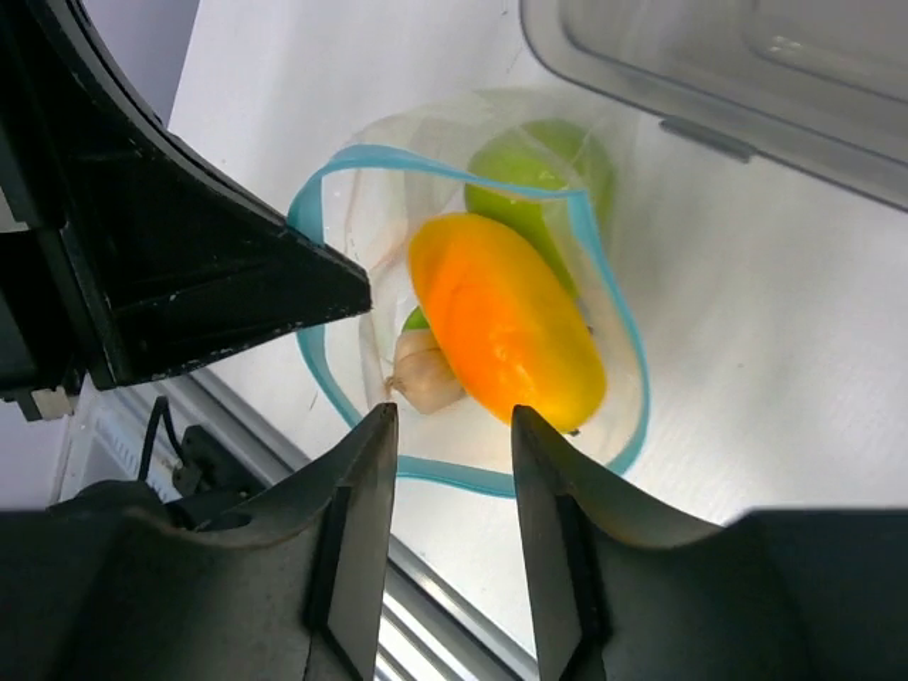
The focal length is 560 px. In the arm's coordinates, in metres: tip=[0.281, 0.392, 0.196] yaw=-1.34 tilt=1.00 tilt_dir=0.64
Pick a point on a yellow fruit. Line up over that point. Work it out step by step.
Yellow fruit: pixel (512, 334)
Going straight down, the gripper lands at: (569, 396)
Gap right in the picture ~ -0.020 m
Gap up in the picture ~ 0.025 m
Picture right, in the arm's axes = (cos(yaw), sin(yaw)) = (cos(-1.34), sin(-1.34)) = (0.229, -0.973)
Picture up, in the arm's axes = (-sin(yaw), cos(yaw)) = (0.973, 0.229)
Move = gap right * picture right + gap up * picture up = -0.020 * (0.229, -0.973) + 0.025 * (0.973, 0.229) = (0.020, 0.025) m
New position = tip + move = (0.281, 0.392) + (0.020, 0.025) = (0.301, 0.417) m
Length of the move = sqrt(0.020**2 + 0.025**2) = 0.032 m
Lined up before the move (within 0.02 m)? 0.032 >= 0.02, so no
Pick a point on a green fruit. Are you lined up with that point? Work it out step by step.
Green fruit: pixel (417, 319)
Going straight down, the gripper lands at: (569, 396)
Gap right in the picture ~ -0.082 m
Gap up in the picture ~ 0.035 m
Picture right, in the arm's axes = (cos(yaw), sin(yaw)) = (cos(-1.34), sin(-1.34)) = (0.229, -0.973)
Picture up, in the arm's axes = (-sin(yaw), cos(yaw)) = (0.973, 0.229)
Move = gap right * picture right + gap up * picture up = -0.082 * (0.229, -0.973) + 0.035 * (0.973, 0.229) = (0.015, 0.088) m
New position = tip + move = (0.281, 0.392) + (0.015, 0.088) = (0.296, 0.480) m
Length of the move = sqrt(0.015**2 + 0.088**2) = 0.089 m
Lined up (within 0.02 m)? 0.089 >= 0.02, so no
